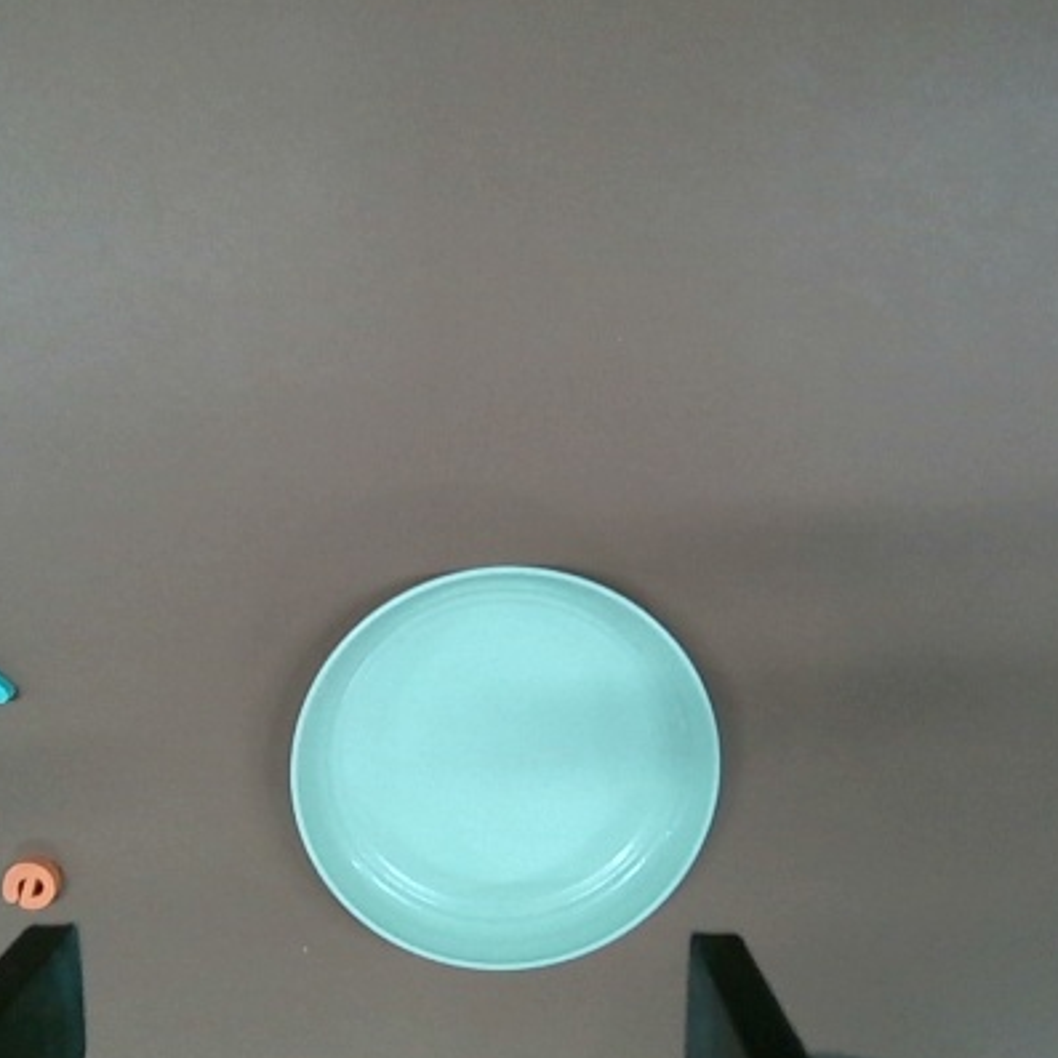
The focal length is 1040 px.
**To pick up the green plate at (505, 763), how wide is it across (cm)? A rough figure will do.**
Roughly 20 cm

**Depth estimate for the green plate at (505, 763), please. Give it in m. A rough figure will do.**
Roughly 0.50 m

